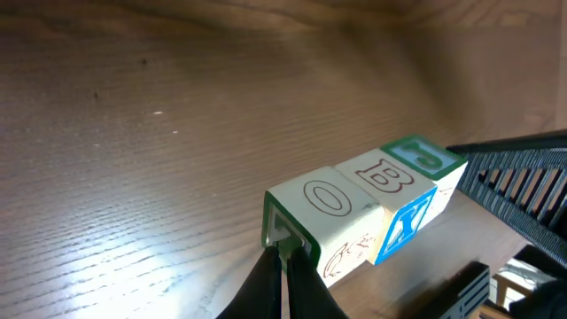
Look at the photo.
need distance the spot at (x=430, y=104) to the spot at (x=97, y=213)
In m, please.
0.386 metres
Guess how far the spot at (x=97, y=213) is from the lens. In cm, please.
19.3 centimetres
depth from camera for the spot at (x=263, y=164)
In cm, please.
25.7 centimetres
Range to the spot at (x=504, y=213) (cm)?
13.2 centimetres
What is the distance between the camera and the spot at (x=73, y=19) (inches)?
6.9 inches
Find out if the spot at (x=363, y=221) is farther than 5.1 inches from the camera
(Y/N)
N
